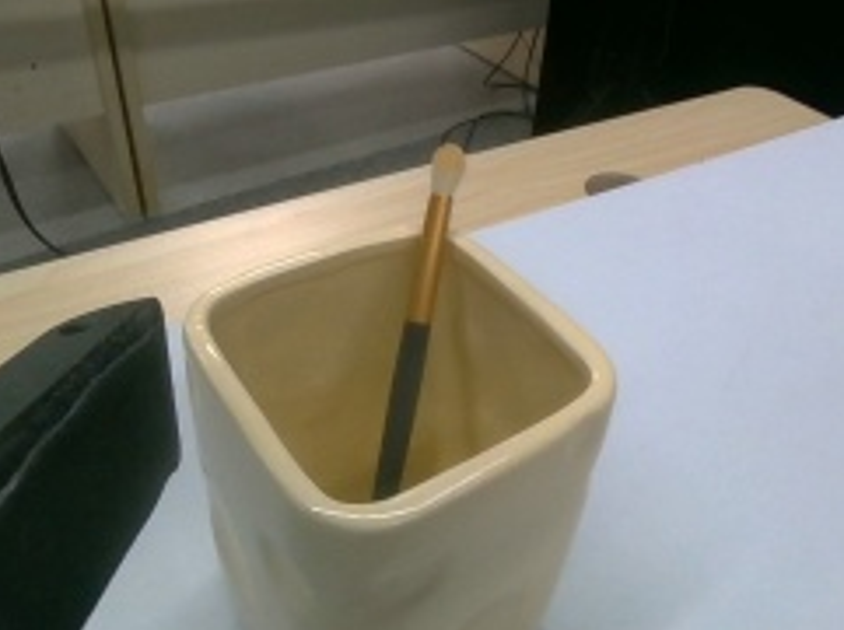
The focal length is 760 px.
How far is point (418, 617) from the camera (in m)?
0.163
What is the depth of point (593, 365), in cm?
17.6
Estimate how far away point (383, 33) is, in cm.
164.0
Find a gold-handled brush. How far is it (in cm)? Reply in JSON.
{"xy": [450, 162], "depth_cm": 20.7}
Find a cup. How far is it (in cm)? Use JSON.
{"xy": [393, 589], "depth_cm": 15.1}
